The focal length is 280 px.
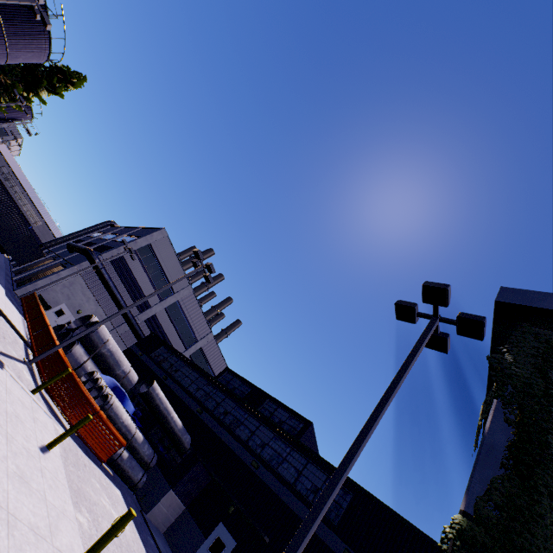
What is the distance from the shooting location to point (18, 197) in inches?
2295

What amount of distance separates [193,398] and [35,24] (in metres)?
31.2

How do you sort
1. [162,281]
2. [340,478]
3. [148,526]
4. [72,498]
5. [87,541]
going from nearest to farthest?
1. [340,478]
2. [87,541]
3. [72,498]
4. [148,526]
5. [162,281]

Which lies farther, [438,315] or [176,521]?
[176,521]

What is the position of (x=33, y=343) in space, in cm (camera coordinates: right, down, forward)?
(-1368, 377, 1555)

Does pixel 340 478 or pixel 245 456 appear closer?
pixel 340 478

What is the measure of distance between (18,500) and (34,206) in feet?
247

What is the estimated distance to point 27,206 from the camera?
59.4m

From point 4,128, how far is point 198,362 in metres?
75.1

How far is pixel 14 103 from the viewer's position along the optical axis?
98.0 ft

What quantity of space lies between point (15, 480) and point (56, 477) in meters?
2.30

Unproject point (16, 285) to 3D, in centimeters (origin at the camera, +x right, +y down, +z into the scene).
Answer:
(-2744, 96, 2922)

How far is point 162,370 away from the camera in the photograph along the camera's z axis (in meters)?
24.9

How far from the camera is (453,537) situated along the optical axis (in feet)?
13.1

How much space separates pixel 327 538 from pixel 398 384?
9956 millimetres

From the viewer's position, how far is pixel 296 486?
45.9 feet

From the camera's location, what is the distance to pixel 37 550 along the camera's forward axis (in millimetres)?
4676

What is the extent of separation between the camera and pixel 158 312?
1361 inches

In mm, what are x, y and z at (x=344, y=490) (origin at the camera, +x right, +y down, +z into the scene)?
(3266, 10296, 13312)

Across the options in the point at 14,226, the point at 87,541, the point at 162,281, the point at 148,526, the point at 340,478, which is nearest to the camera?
the point at 340,478

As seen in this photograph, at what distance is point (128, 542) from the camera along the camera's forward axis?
9.65m

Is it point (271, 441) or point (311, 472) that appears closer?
point (311, 472)

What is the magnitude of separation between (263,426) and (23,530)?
14226 mm
